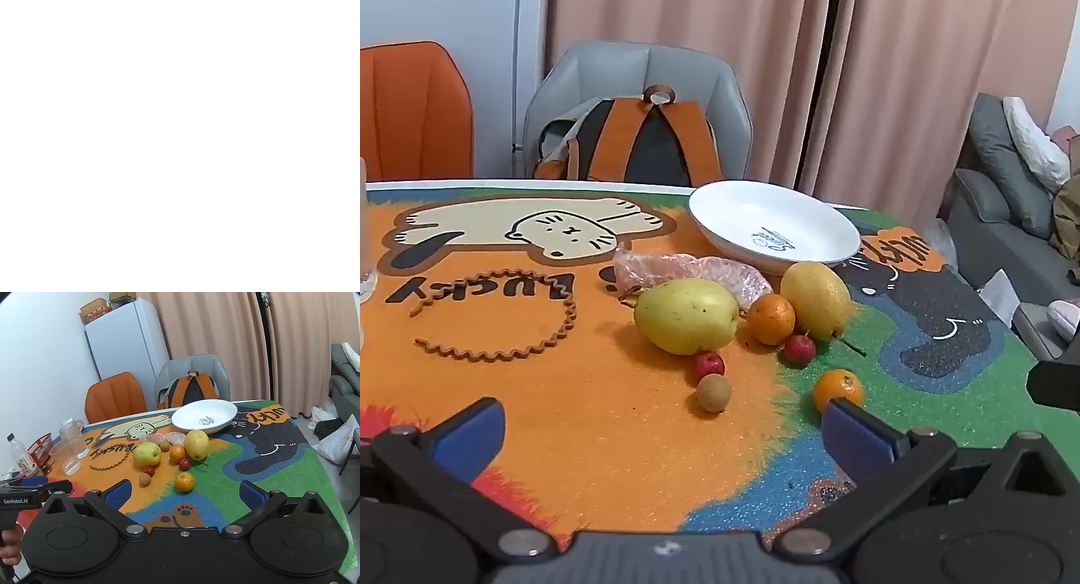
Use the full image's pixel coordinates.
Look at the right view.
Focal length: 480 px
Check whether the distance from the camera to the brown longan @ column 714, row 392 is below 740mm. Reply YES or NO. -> YES.
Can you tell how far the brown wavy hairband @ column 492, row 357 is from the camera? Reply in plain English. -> Close to 333mm.
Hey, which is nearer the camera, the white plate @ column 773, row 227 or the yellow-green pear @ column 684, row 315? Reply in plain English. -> That's the yellow-green pear.
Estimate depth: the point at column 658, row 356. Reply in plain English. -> About 380mm from the camera.
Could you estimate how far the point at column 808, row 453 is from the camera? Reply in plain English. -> Estimated at 324mm.
